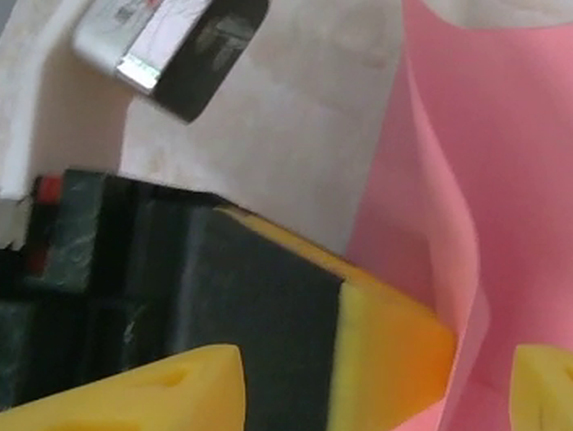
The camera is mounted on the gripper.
How far apart sideways are the gripper tips and the paper located at x=554, y=129, and in what direction, in cm?
4.8 to the right

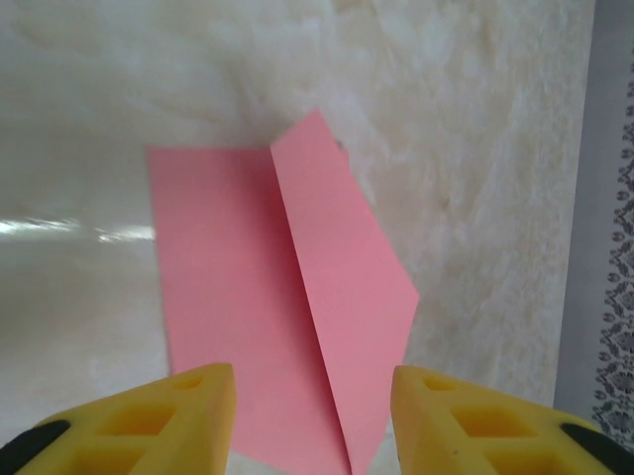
How far apart sideways are the gripper tips and the paper located at x=287, y=297, and in what direction, in cm?
1.1 to the left

